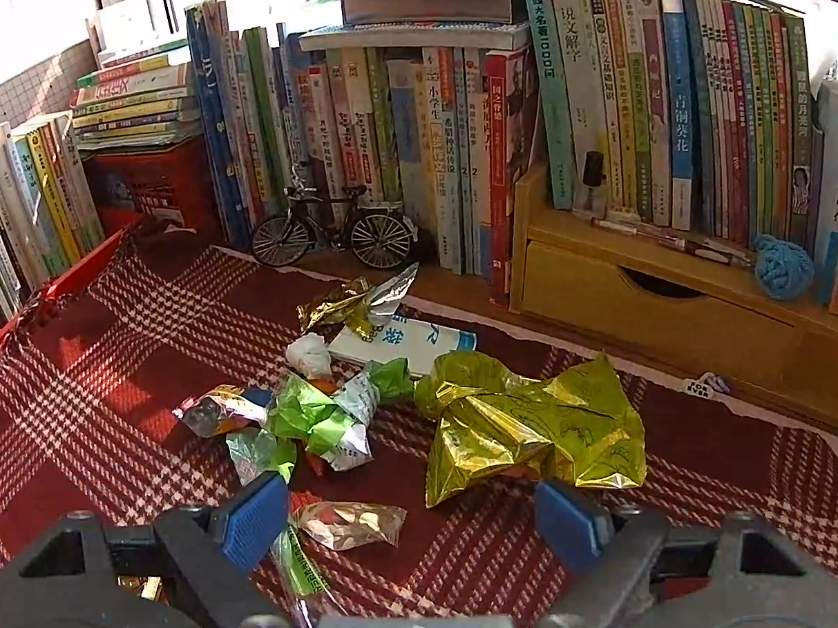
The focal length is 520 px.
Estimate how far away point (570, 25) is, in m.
0.34
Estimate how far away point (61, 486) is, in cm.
35.0
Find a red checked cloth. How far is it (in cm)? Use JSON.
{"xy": [67, 423], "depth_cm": 39.8}
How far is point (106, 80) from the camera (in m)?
0.51
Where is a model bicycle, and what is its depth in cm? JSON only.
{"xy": [381, 233], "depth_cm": 51.4}
